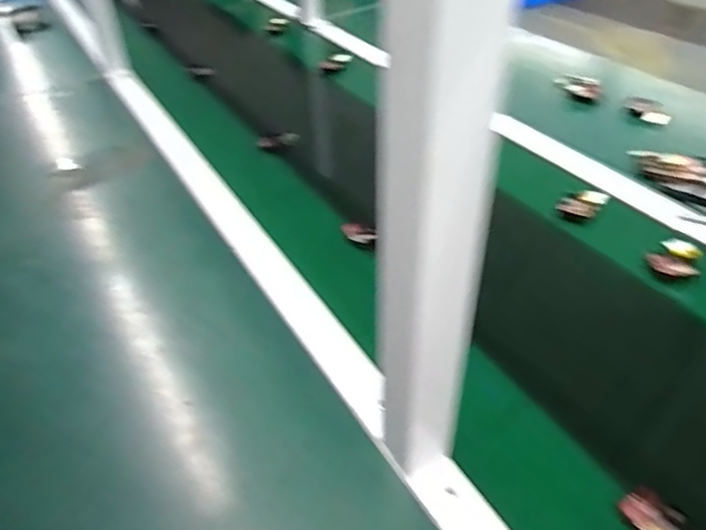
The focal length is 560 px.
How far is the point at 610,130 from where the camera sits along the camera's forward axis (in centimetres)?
85.0

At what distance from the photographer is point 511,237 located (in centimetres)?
65.7

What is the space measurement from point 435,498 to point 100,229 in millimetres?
585

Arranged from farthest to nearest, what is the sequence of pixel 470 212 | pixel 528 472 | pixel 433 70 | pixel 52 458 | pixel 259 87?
pixel 259 87, pixel 52 458, pixel 528 472, pixel 470 212, pixel 433 70

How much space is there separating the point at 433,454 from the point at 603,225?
385mm

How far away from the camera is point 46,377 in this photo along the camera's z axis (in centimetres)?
67.0

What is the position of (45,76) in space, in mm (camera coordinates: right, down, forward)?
(-734, -450, 1303)

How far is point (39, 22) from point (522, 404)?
1342 millimetres

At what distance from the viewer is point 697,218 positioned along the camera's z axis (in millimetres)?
664

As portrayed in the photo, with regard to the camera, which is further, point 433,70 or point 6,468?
point 6,468

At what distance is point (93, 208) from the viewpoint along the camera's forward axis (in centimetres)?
77.8

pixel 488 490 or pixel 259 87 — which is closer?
pixel 488 490

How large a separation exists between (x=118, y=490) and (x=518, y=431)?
57.9 centimetres

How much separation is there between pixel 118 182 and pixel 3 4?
2.986 feet

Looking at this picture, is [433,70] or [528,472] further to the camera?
[528,472]

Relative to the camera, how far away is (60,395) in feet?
2.259

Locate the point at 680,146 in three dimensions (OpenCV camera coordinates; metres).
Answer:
(0.459, -0.166, 0.821)

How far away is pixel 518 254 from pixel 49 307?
553mm

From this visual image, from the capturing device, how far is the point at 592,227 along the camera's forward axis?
0.679m

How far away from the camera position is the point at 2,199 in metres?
0.771

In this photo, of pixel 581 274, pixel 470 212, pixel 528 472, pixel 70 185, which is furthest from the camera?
pixel 70 185

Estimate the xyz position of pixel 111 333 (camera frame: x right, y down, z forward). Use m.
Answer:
(-0.311, 0.088, 0.708)

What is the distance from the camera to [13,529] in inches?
27.57
